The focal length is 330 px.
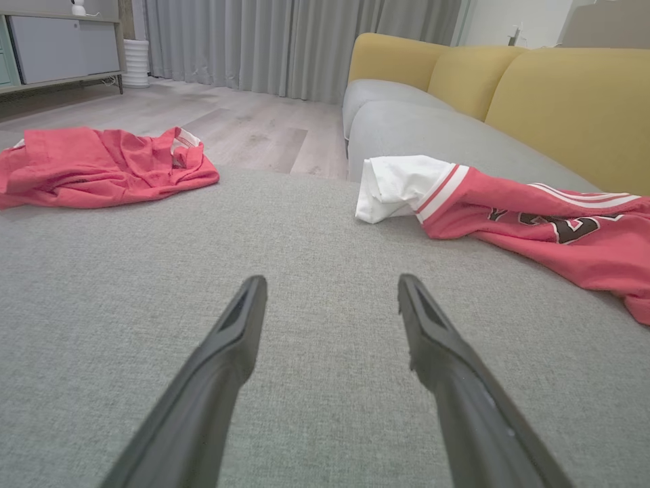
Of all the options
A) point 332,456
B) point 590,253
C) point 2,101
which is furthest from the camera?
point 2,101

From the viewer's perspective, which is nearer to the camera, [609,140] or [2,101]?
[609,140]

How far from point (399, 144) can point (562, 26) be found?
146.3cm

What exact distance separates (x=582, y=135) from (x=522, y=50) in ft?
2.62

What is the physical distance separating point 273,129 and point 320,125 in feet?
1.43

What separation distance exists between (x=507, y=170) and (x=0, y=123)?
2.27m

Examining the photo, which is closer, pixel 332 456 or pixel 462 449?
pixel 462 449

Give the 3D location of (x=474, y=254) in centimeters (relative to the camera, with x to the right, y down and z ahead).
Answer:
(14.1, 1.0, 30.6)

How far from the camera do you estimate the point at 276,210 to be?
0.34m

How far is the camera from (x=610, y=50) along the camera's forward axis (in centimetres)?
93.9

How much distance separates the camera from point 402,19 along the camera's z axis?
10.531ft

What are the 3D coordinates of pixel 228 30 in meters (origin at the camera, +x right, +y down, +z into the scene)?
(-0.949, -2.106, 3.327)

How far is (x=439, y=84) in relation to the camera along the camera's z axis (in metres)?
2.34

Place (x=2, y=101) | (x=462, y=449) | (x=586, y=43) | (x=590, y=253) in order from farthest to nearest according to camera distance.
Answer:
(x=2, y=101) → (x=586, y=43) → (x=590, y=253) → (x=462, y=449)

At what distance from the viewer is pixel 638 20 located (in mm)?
1132

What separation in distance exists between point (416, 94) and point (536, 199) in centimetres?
184.5

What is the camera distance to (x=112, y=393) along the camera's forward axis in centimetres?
16.4

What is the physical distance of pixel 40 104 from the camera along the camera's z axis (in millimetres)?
2028

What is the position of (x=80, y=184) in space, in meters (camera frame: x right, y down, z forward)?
(-0.233, -0.057, 0.318)

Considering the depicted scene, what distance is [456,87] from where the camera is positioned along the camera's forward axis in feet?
6.44

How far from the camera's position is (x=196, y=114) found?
91.32 inches

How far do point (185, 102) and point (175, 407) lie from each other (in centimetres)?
299.9

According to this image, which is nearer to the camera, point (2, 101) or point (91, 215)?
point (91, 215)
